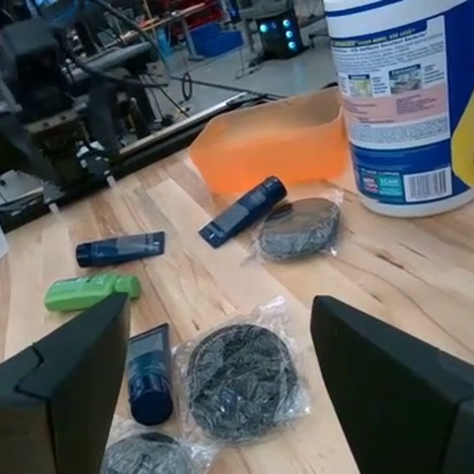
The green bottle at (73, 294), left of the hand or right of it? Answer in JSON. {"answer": "left"}
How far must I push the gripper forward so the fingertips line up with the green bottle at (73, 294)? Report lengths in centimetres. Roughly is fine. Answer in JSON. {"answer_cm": 29}
